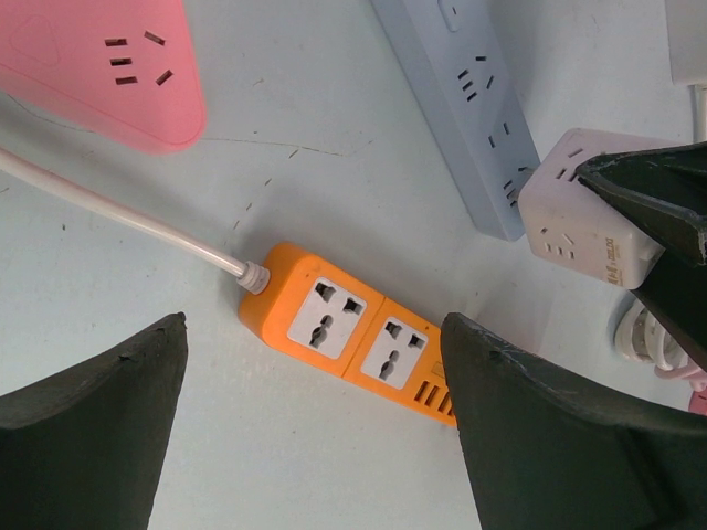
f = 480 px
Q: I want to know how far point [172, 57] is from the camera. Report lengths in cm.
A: The distance between the lens and point [172, 57] is 17.3 centimeters.
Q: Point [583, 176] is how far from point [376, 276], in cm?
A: The distance separating point [376, 276] and point [583, 176] is roughly 11.8 centimeters.
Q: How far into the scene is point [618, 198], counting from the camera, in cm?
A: The estimated depth of point [618, 198] from the camera is 21.0 centimeters.
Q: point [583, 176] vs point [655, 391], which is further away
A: Of point [583, 176] and point [655, 391], the one farther from the camera is point [655, 391].
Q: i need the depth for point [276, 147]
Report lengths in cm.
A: The distance between the lens and point [276, 147] is 23.4 centimeters.
